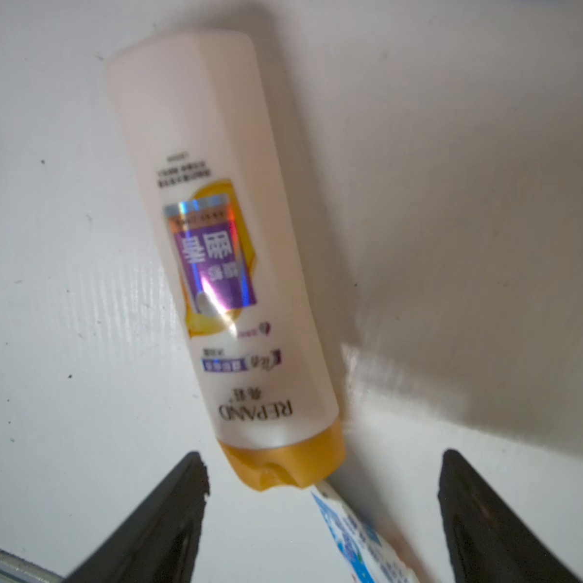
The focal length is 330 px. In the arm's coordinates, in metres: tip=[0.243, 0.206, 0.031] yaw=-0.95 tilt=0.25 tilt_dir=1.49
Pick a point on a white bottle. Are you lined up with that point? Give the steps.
White bottle: pixel (184, 81)
Spot straight below the gripper: (321, 460)
Gap right in the image ≈ -0.033 m
Gap up in the image ≈ 0.096 m
Image right, in the arm's axes = (cos(yaw), sin(yaw)) = (cos(-0.95), sin(-0.95)) = (0.582, -0.813)
Image up, in the arm's axes = (-sin(yaw), cos(yaw)) = (0.813, 0.582)
Move = gap right × image right + gap up × image up = -0.033 × (0.582, -0.813) + 0.096 × (0.813, 0.582) = (0.059, 0.083) m
Goal = tip + move = (0.243, 0.206) + (0.059, 0.083) = (0.302, 0.289) m
Length of the move = √(0.059² + 0.083²) = 0.102 m
Lined up (within 0.02 m)? 0.102 ≥ 0.02, so no
